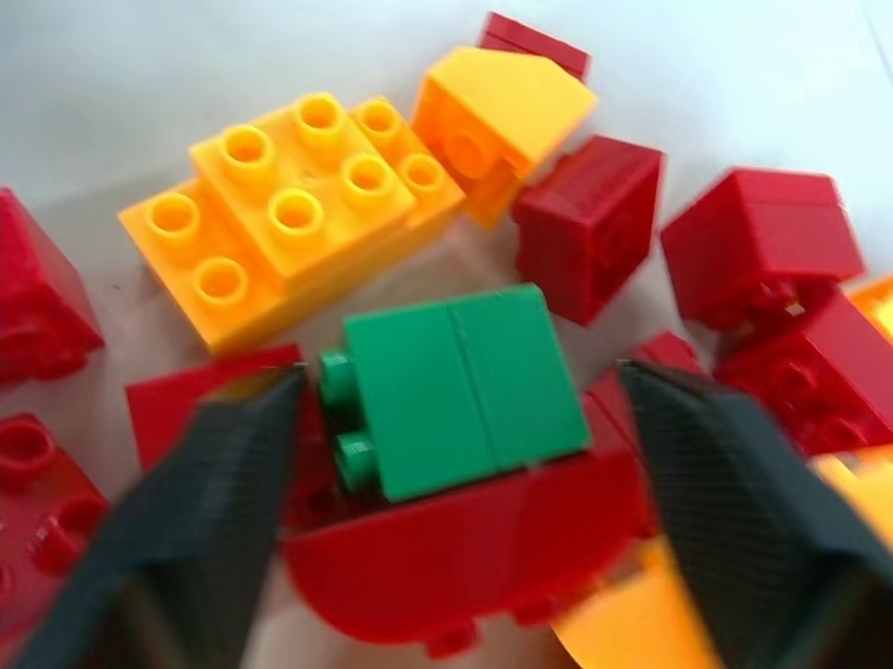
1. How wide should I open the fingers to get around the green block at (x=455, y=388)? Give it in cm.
4.0 centimeters.
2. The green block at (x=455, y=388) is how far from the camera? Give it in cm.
9.6 centimeters.
